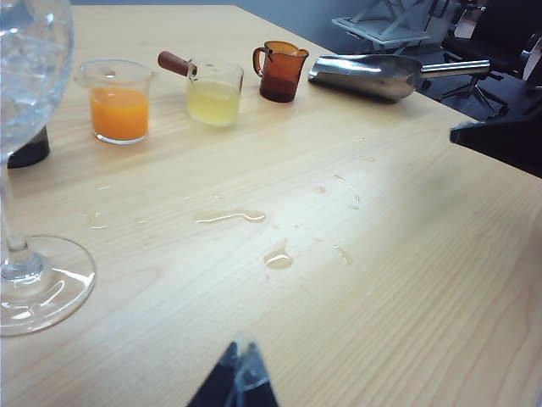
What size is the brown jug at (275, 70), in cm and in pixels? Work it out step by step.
Real span ≈ 8.0 cm
Endpoints: (266, 98), (285, 42)
Span in pixels = sqrt((285 - 266)^2 + (98 - 42)^2) = 59 px
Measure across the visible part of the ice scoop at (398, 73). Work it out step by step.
Real span ≈ 7.2 cm
Endpoints: (397, 101), (399, 56)
Span in pixels = sqrt((399 - 397)^2 + (101 - 56)^2) = 45 px
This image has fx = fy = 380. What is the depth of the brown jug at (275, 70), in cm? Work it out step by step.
Distance from the camera = focal length * real span / span in pixels = 380 * 8.0 / 59 = 51.5 cm
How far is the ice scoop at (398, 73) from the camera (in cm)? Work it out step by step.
Distance from the camera = focal length * real span / span in pixels = 380 * 7.2 / 45 = 60.8 cm
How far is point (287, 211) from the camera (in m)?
0.34
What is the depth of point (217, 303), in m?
0.25
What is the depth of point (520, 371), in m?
0.25
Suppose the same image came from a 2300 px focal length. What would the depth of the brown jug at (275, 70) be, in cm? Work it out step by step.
Distance from the camera = focal length * real span / span in pixels = 2300 * 8.0 / 59 = 311.9 cm
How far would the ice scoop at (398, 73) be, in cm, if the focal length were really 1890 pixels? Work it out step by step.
Distance from the camera = focal length * real span / span in pixels = 1890 * 7.2 / 45 = 302.4 cm
